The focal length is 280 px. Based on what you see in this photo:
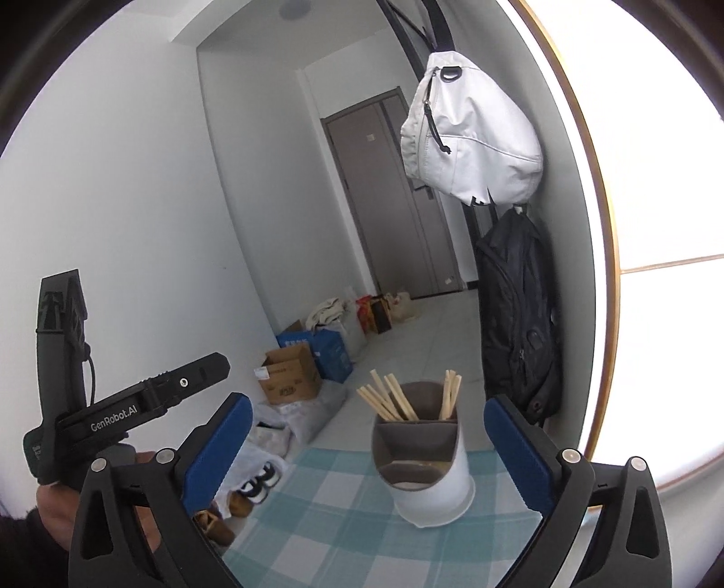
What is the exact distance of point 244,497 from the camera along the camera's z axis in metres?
0.78

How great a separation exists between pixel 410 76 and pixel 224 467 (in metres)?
2.85

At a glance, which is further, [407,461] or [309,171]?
[309,171]

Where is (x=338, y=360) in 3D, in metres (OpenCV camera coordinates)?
(-0.183, 0.271, 1.567)

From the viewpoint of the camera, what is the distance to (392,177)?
2.35 m

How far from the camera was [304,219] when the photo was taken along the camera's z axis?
1988mm

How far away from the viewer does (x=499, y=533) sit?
0.769ft

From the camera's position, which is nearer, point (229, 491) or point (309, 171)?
point (229, 491)

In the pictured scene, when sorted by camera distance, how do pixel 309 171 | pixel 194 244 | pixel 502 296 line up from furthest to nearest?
pixel 309 171 > pixel 194 244 > pixel 502 296

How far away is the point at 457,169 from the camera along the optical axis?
367 millimetres

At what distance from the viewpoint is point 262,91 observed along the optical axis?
1.61 m

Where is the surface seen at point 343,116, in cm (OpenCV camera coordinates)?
(-26.1, -190.5, 222.8)

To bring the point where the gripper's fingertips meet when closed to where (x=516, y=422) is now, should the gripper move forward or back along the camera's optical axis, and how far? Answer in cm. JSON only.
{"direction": "back", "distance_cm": 4.8}

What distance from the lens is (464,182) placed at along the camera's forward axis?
1.264ft

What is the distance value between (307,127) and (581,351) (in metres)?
2.75

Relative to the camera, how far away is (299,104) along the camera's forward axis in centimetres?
207.5

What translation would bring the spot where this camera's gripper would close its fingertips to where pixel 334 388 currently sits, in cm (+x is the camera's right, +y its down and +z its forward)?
(-18.4, 35.0, 125.4)

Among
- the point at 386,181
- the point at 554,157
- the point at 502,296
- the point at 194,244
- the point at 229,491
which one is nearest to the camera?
the point at 554,157

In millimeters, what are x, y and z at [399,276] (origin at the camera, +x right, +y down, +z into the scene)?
(283, -357, 2719)

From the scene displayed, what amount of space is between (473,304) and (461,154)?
74.32 inches

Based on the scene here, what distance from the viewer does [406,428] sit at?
314mm

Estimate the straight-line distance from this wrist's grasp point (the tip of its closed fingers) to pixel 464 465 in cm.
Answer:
23.4

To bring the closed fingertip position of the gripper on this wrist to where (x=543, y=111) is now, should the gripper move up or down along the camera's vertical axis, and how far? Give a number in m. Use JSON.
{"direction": "up", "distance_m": 0.277}

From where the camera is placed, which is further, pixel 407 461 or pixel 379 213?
pixel 379 213

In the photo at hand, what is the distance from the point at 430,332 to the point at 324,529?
65.09 inches

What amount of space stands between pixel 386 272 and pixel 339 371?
4.710ft

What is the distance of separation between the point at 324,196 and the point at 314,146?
0.55 metres
